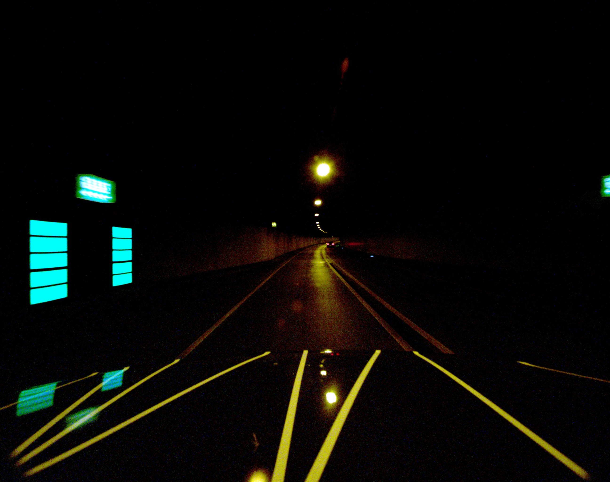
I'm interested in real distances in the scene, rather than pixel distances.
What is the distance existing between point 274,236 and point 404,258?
35.6 ft

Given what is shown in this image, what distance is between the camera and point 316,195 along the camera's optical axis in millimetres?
15103

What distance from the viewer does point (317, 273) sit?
35.3 feet

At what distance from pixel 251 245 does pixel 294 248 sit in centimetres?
2018

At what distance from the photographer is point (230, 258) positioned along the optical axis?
12.2 m

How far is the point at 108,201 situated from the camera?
18.1 ft

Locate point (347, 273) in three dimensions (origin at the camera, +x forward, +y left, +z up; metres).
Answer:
(10.31, -1.98, -1.46)

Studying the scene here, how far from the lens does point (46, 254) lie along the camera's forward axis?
468 centimetres

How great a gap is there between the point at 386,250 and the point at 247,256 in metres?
11.2

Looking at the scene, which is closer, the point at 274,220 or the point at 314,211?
the point at 274,220

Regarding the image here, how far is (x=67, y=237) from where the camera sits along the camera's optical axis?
5.11 meters

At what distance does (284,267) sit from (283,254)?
34.1 feet

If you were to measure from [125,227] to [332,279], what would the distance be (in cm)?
741

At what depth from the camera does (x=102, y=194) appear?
5340mm

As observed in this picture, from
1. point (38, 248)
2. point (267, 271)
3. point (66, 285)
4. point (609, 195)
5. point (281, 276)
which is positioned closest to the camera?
point (38, 248)

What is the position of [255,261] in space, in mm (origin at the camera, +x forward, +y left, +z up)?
(14817, 3532, -1258)

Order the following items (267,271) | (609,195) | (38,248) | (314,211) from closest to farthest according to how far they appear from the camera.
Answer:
1. (38,248)
2. (609,195)
3. (267,271)
4. (314,211)

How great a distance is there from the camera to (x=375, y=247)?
69.2ft

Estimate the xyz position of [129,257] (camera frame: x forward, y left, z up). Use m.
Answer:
(6.84, 5.66, -0.46)

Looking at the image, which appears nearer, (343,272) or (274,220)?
(343,272)

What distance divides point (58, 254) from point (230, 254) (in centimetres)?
743

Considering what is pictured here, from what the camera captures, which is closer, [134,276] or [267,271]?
[134,276]

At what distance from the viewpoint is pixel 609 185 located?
5809mm
